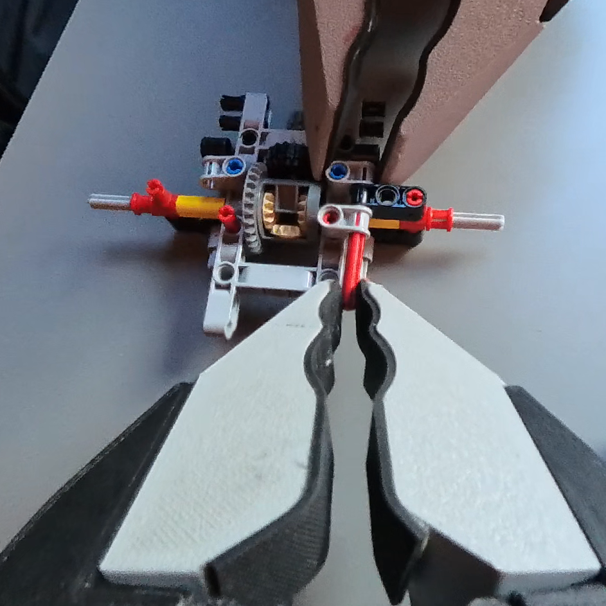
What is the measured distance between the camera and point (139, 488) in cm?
7.6

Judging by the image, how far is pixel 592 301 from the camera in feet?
0.502

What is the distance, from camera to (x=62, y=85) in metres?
0.227

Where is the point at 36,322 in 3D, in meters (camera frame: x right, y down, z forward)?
(-0.093, 0.008, 0.195)

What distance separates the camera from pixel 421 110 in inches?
5.55

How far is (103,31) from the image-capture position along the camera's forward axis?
0.232m

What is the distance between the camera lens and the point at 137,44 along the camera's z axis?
22.6 centimetres

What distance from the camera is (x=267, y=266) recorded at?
0.533ft

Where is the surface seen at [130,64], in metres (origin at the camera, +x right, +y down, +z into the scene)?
(-0.067, -0.095, 0.223)

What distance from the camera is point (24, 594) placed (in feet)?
0.207

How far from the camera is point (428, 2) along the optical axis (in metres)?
0.201

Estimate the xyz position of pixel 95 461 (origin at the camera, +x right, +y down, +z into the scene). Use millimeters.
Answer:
(-31, 25, 82)
